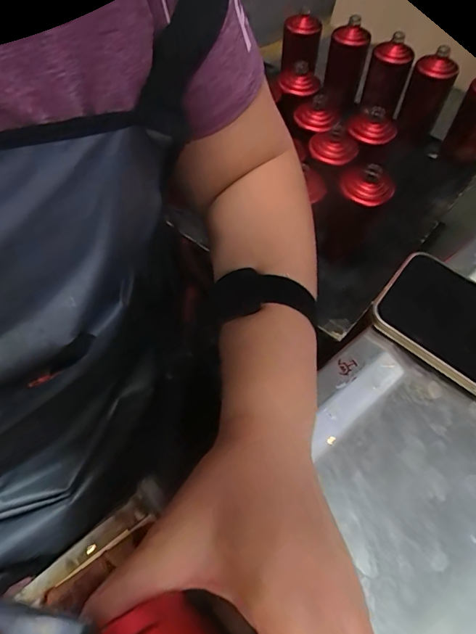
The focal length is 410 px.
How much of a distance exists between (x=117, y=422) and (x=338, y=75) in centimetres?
88.6

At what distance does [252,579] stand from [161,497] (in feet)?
0.228

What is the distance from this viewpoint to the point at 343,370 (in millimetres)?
271

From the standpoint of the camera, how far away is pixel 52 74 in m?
0.176

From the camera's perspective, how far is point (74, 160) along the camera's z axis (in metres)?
0.195

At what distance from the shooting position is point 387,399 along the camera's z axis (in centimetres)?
27.1

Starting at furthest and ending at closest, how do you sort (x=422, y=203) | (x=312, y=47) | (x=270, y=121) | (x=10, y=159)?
(x=312, y=47), (x=422, y=203), (x=270, y=121), (x=10, y=159)

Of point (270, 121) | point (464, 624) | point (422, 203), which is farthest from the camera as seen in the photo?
point (422, 203)

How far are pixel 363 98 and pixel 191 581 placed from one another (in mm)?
948

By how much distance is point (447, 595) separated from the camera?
216 millimetres

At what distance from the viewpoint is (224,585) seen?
0.151 metres

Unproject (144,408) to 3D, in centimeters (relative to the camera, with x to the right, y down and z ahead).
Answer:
(-7.0, 6.8, 30.9)

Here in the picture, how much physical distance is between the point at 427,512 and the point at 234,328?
15.1cm

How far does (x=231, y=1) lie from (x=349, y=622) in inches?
11.90

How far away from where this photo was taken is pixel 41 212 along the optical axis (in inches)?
7.61

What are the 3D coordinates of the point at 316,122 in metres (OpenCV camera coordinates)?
(0.132, -0.328, 0.697)

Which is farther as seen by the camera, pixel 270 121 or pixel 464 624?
pixel 270 121

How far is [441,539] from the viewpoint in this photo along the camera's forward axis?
22.8 cm

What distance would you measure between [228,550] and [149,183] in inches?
7.69

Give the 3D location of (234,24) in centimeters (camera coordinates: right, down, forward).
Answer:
(-0.2, -17.0, 23.9)

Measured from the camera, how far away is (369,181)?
0.619 metres

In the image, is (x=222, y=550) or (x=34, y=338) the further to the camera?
(x=34, y=338)

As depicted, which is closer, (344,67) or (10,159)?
(10,159)
